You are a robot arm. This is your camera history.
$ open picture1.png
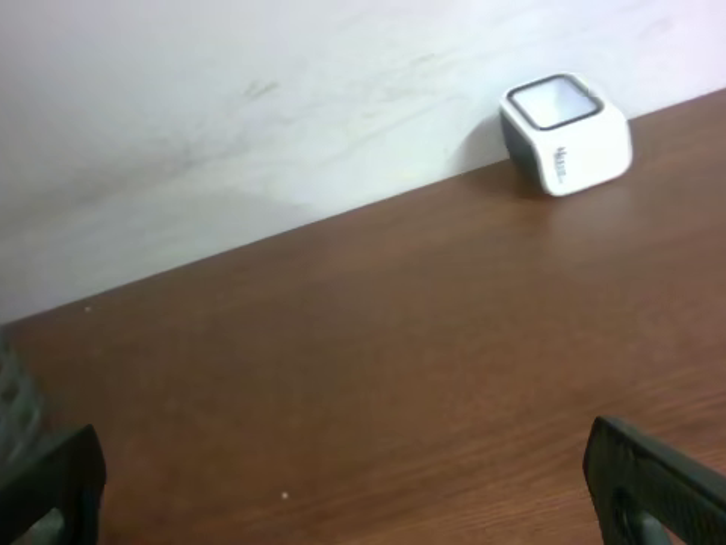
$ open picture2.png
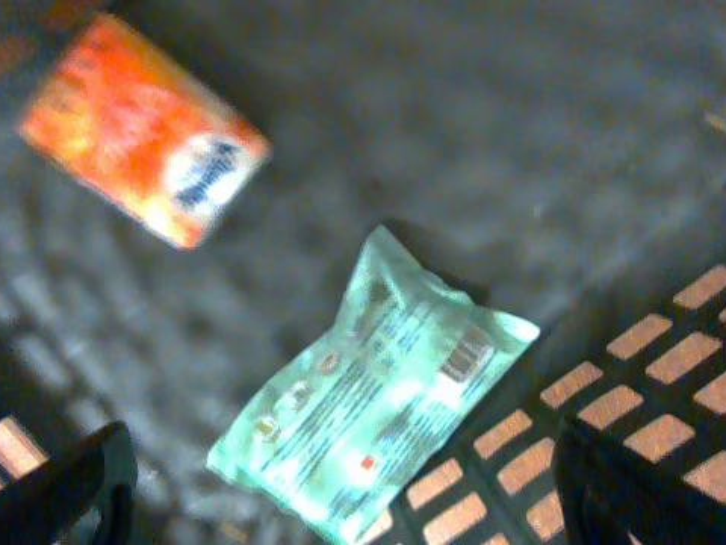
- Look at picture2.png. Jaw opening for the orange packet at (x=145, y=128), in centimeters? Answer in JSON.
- {"answer_cm": 8}
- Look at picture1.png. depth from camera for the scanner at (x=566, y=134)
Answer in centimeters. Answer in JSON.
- {"answer_cm": 47}
